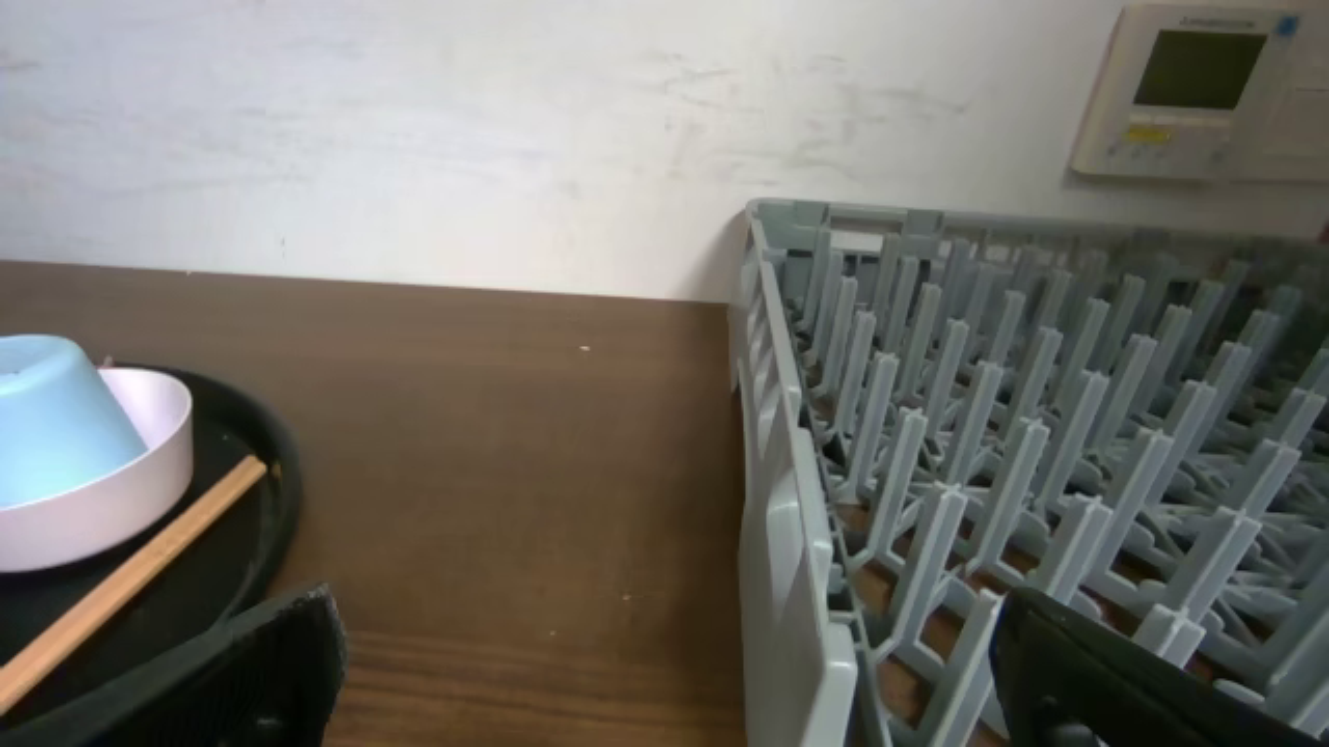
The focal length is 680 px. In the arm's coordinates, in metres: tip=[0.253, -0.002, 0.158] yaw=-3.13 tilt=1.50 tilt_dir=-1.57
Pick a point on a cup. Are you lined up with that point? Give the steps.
Cup: pixel (50, 416)
Spot straight below the gripper: below the picture
Gap right in the picture ≈ -0.265 m
Gap up in the picture ≈ 0.180 m
Picture right, in the arm's axes = (cos(yaw), sin(yaw)) = (cos(-3.13), sin(-3.13)) = (-1.000, -0.012)
Picture up, in the arm's axes = (-sin(yaw), cos(yaw)) = (0.012, -1.000)
Move = gap right * picture right + gap up * picture up = -0.265 * (-1.000, -0.012) + 0.180 * (0.012, -1.000) = (0.267, -0.177) m
New position = tip + move = (0.253, -0.002) + (0.267, -0.177) = (0.520, -0.179) m
Distance to move = sqrt(0.267^2 + (-0.177)^2) = 0.320 m
Lined up (within 0.02 m)? 0.320 >= 0.02, so no
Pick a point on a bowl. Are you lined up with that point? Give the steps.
Bowl: pixel (115, 488)
Spot straight below the gripper: below the picture
Gap right in the picture ≈ -0.243 m
Gap up in the picture ≈ 0.173 m
Picture right, in the arm's axes = (cos(yaw), sin(yaw)) = (cos(-3.13), sin(-3.13)) = (-1.000, -0.012)
Picture up, in the arm's axes = (-sin(yaw), cos(yaw)) = (0.012, -1.000)
Move = gap right * picture right + gap up * picture up = -0.243 * (-1.000, -0.012) + 0.173 * (0.012, -1.000) = (0.245, -0.170) m
New position = tip + move = (0.253, -0.002) + (0.245, -0.170) = (0.498, -0.172) m
Distance to move = sqrt(0.245^2 + (-0.170)^2) = 0.298 m
Lined up (within 0.02 m)? 0.298 >= 0.02, so no
